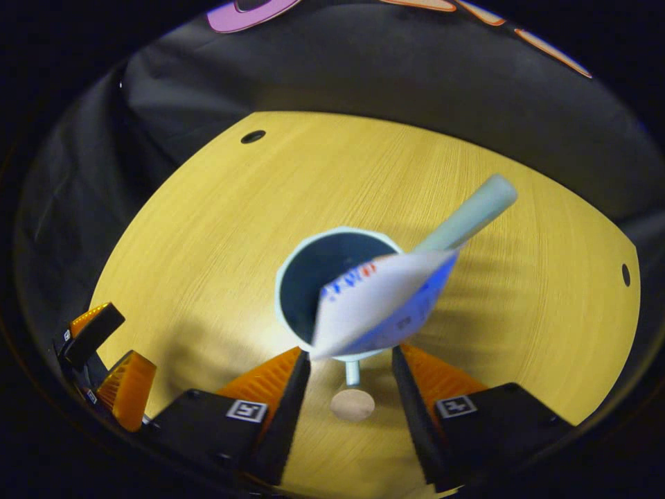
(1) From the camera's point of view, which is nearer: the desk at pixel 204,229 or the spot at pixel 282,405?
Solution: The spot at pixel 282,405 sits closer.
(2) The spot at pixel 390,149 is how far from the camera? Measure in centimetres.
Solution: Maybe 34.4cm.
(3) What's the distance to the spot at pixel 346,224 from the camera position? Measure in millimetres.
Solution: 275mm.
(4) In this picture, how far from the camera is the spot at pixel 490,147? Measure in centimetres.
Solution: Approximately 29.8cm.
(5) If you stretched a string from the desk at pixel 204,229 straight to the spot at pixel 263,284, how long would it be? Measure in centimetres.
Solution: Straight line: 16.1cm.
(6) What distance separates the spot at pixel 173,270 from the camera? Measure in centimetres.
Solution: Its depth is about 28.8cm.
